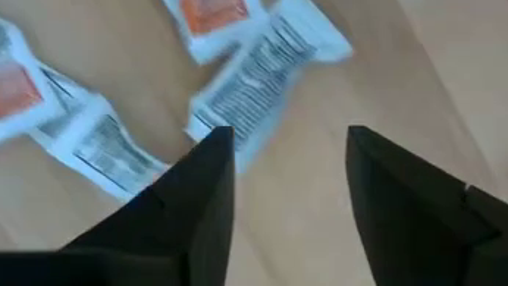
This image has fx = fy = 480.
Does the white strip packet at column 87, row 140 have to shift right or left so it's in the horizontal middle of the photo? right
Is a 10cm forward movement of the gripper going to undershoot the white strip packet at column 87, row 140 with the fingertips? no
